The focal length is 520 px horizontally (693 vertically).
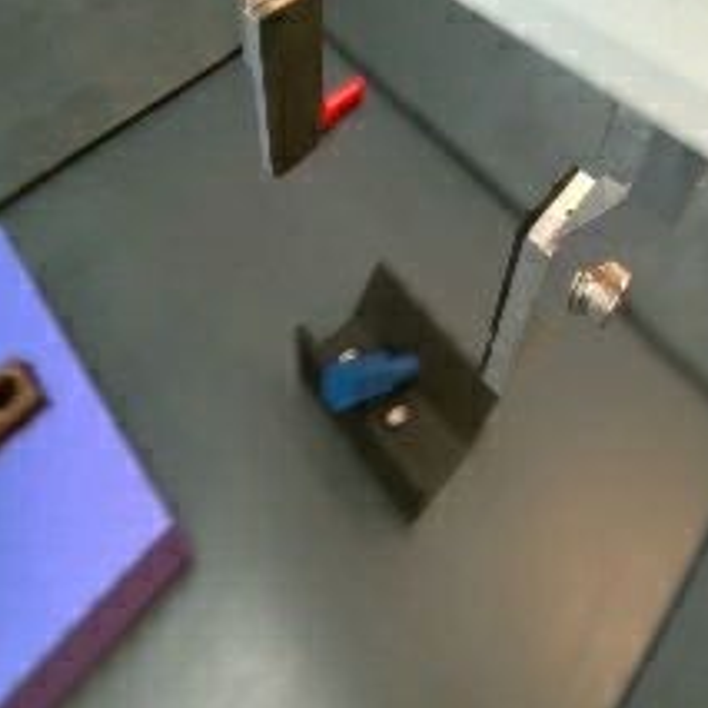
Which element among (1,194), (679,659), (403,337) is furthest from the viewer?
(1,194)

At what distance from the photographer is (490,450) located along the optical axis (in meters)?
0.381

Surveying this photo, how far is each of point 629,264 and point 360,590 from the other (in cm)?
29.8

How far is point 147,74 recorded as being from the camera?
503 mm

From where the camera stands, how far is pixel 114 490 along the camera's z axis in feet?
0.995

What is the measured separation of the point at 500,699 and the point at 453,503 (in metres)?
0.095

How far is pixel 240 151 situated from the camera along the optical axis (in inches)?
19.52

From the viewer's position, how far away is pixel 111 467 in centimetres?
30.9

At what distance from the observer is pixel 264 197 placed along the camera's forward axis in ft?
1.553

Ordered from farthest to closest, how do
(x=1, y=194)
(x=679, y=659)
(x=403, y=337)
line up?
1. (x=1, y=194)
2. (x=403, y=337)
3. (x=679, y=659)

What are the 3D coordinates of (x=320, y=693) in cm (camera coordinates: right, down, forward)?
(-2.0, 15.3, 31.3)

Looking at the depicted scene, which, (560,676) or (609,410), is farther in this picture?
(609,410)

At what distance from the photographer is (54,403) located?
32.4 centimetres

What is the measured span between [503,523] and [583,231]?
0.293 metres

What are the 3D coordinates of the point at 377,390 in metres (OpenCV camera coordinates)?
(0.015, 0.017, 0.332)

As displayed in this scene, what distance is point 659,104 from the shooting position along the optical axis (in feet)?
0.212

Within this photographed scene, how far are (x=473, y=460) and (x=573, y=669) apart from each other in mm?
117

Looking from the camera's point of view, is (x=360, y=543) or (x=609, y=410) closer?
(x=360, y=543)

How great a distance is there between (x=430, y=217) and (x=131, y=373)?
0.890 ft

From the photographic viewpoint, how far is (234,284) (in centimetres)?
43.3

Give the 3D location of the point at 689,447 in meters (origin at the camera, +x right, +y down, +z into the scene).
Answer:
(0.254, 0.053, 0.390)

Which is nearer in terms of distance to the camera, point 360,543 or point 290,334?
point 360,543

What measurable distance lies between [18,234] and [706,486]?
0.572 meters
